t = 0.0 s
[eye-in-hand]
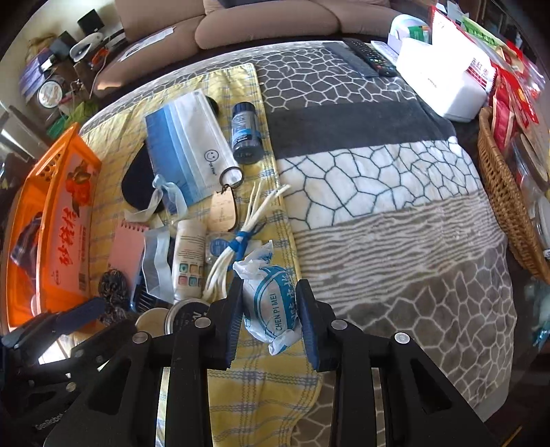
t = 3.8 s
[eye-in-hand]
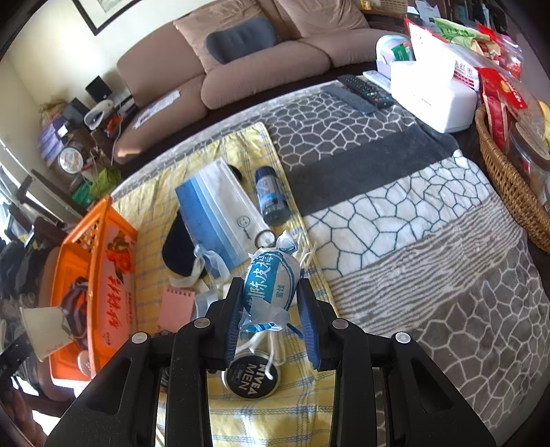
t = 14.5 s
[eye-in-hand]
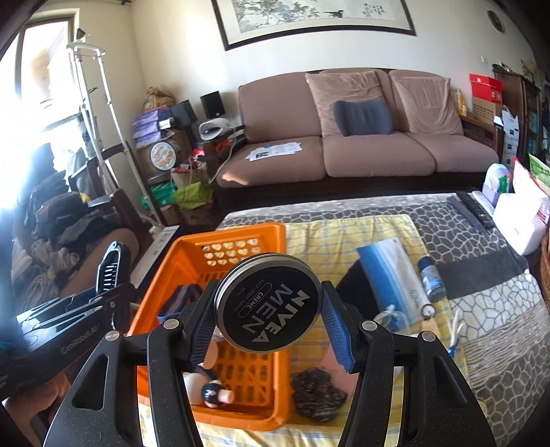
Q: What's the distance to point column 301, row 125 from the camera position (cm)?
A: 138.1 cm
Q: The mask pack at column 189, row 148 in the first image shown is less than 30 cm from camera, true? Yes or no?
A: yes
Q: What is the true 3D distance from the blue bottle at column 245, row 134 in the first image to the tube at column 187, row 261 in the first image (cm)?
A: 14.9 cm
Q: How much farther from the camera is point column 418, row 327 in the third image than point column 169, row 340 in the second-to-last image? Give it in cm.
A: 17.9 cm
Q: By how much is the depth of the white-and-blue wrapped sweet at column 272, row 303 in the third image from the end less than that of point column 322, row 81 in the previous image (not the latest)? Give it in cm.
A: 71.4 cm
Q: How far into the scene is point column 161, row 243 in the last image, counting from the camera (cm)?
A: 89.0 cm
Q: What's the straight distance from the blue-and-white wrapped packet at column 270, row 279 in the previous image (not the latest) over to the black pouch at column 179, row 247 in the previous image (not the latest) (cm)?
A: 24.2 cm
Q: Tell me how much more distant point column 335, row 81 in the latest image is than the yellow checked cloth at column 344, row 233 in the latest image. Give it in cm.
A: 67.7 cm
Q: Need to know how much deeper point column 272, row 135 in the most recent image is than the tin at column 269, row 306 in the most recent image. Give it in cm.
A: 137.3 cm
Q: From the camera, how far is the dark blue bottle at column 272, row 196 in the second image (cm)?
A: 26.8 cm
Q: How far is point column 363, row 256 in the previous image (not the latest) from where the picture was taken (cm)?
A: 22.5 cm
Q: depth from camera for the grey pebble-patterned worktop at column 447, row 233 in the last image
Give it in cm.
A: 38.8 cm
